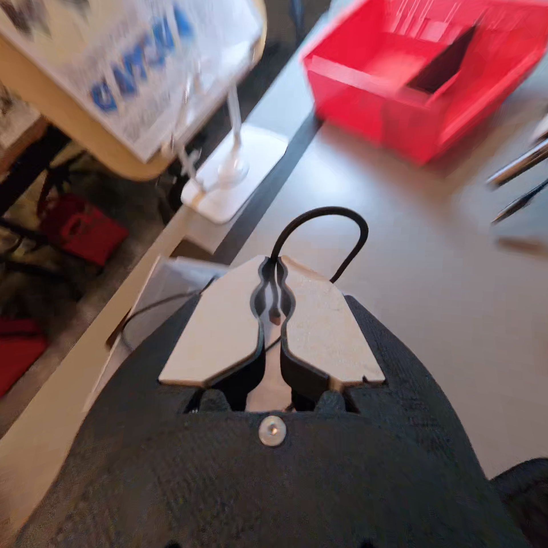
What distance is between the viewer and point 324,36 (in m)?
0.408

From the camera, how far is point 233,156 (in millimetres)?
513

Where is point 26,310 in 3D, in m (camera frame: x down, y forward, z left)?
(0.262, 1.666, 1.790)

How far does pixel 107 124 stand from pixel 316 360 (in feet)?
1.239

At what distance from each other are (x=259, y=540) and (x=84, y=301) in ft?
6.405

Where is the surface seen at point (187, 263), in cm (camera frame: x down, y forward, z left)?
(-1.4, 32.2, 12.1)

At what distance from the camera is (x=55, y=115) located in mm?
263

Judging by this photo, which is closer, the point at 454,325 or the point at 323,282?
the point at 323,282

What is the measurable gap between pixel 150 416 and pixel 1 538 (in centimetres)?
62.3

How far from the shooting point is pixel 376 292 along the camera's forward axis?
33.3 centimetres

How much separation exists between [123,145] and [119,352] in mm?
276

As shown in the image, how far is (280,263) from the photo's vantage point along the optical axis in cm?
11.8

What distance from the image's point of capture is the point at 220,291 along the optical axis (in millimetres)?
96

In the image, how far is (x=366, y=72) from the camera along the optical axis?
491 millimetres

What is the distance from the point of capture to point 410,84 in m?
0.350

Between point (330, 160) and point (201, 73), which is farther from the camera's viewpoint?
point (330, 160)

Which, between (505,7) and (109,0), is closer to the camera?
(109,0)

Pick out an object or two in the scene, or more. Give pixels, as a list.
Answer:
- thin black cable (322, 211)
